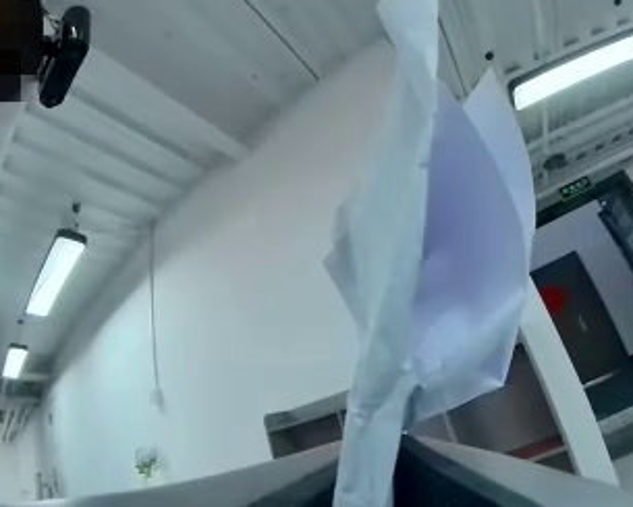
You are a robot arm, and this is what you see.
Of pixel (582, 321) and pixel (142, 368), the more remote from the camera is pixel (582, 321).
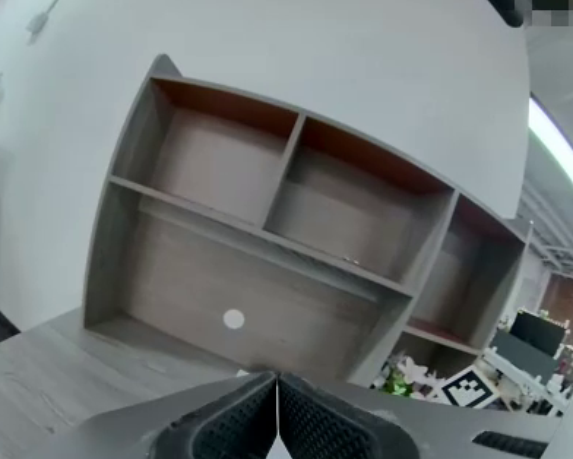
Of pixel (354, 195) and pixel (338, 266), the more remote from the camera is pixel (354, 195).
